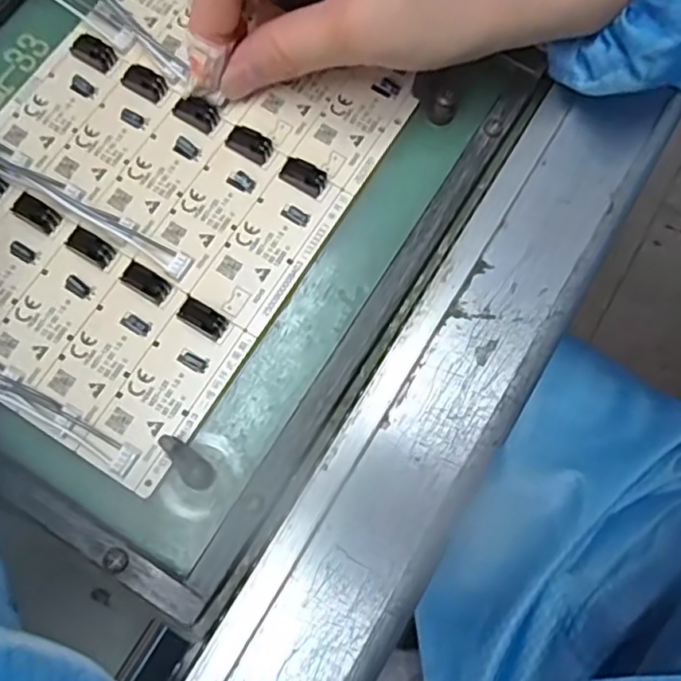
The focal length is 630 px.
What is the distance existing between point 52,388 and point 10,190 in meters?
0.07

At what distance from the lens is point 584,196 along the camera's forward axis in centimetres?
23.4

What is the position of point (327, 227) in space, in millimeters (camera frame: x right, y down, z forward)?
(-5, -42, 232)

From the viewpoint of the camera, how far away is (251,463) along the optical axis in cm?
20.8

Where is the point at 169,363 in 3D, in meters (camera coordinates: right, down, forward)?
(-0.059, 0.008, 0.214)

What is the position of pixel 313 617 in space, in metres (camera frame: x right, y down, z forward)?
(-0.009, 0.083, 0.188)

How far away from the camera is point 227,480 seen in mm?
206

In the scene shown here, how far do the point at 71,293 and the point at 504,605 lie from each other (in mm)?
298

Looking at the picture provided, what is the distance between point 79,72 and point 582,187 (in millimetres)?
195

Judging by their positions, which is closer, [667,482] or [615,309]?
[667,482]

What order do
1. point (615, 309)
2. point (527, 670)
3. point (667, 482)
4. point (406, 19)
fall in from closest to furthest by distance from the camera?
point (406, 19) → point (527, 670) → point (667, 482) → point (615, 309)

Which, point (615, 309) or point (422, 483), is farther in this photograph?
point (615, 309)

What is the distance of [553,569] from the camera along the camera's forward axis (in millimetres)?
369

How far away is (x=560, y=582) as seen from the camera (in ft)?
1.20

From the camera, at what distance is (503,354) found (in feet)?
0.70

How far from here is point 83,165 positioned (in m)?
0.23

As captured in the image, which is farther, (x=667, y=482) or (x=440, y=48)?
(x=667, y=482)

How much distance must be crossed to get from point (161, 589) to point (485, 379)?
0.12m

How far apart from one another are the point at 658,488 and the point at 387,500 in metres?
0.27

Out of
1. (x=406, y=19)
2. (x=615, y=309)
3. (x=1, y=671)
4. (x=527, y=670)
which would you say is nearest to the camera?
(x=1, y=671)

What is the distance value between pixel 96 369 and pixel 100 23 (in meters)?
0.14

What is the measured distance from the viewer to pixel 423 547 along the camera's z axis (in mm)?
197

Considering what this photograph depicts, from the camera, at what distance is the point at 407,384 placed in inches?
8.27
